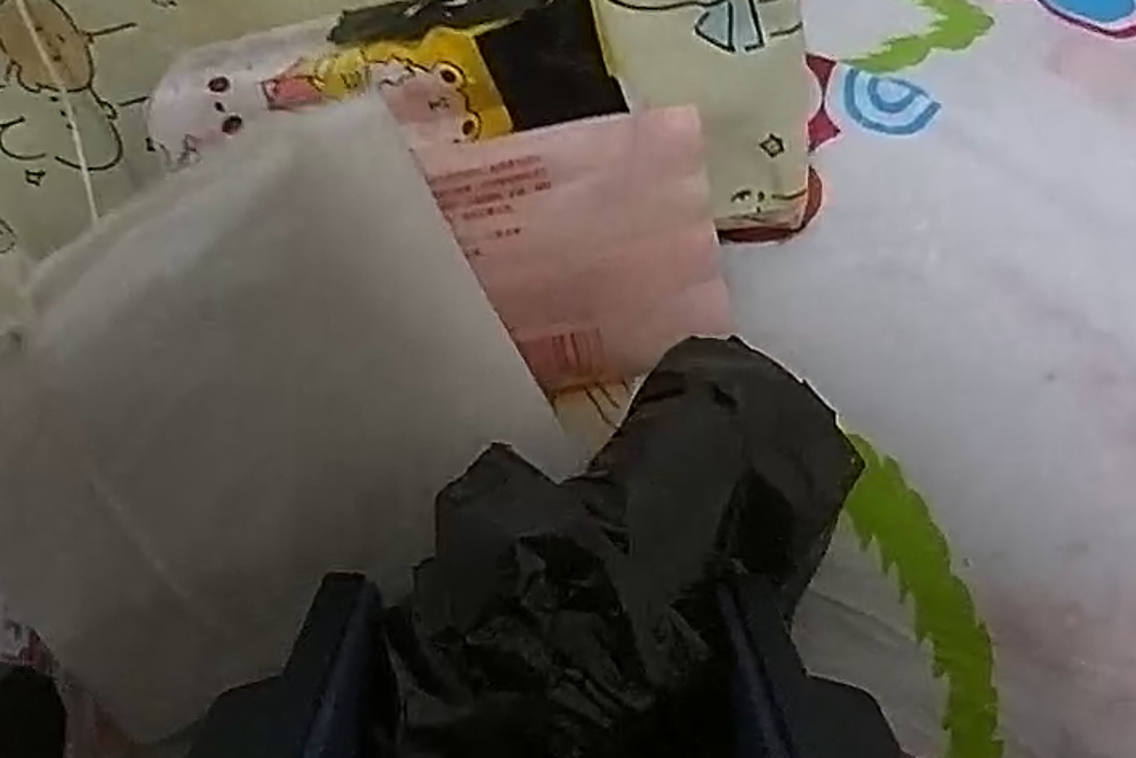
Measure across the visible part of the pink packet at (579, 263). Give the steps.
Physical size ≈ 4.0 cm
Endpoints: (559, 126), (599, 389)
Size in the image = √((599 - 559)² + (389 - 126)²) = 266 px
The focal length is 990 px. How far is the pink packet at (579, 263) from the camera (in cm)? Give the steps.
Distance from the camera = focal length × physical size / size in the image = 990 × 4.0 / 266 = 14.9 cm
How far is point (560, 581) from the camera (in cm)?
10.0
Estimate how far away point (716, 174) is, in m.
0.184
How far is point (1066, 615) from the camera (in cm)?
13.3
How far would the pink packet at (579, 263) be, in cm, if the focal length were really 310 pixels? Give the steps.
Distance from the camera = focal length × physical size / size in the image = 310 × 4.0 / 266 = 4.7 cm
